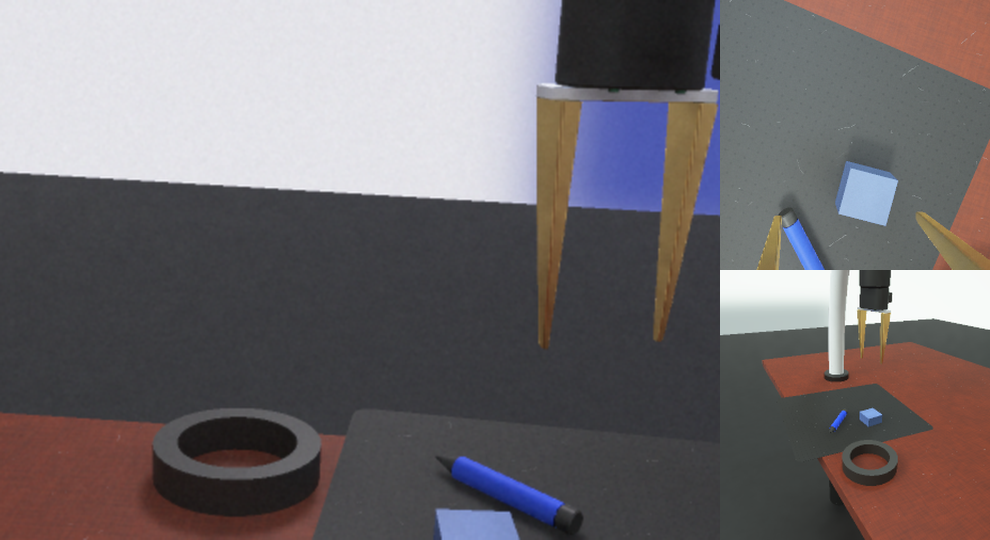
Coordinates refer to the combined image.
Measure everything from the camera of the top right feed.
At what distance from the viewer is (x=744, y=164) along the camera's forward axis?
0.863 ft

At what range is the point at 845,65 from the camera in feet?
0.869

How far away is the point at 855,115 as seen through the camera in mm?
275

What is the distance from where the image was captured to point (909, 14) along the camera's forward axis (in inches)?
10.56

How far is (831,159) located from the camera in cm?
27.9

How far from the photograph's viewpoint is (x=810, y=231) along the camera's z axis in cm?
28.7

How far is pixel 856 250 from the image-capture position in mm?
300
